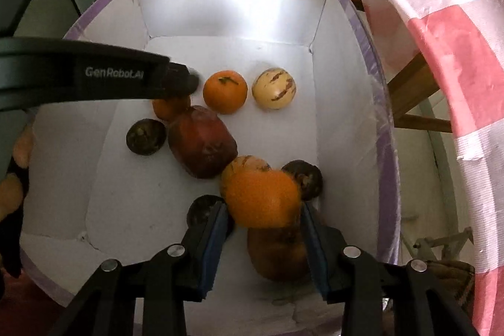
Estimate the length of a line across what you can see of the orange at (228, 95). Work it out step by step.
Physical size ≈ 4.2 cm
Edges: (211, 75), (239, 108)
Size in the image = √((239 − 211)² + (108 − 75)²) = 43 px
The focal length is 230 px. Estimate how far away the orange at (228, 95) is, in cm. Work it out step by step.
Distance from the camera = focal length × physical size ÷ size in the image = 230 × 4.2 ÷ 43 = 22.5 cm
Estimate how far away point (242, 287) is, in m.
0.168
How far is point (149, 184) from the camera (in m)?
0.200
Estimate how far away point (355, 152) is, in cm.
14.8
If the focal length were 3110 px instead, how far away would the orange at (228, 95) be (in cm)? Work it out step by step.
Distance from the camera = focal length × physical size ÷ size in the image = 3110 × 4.2 ÷ 43 = 303.8 cm
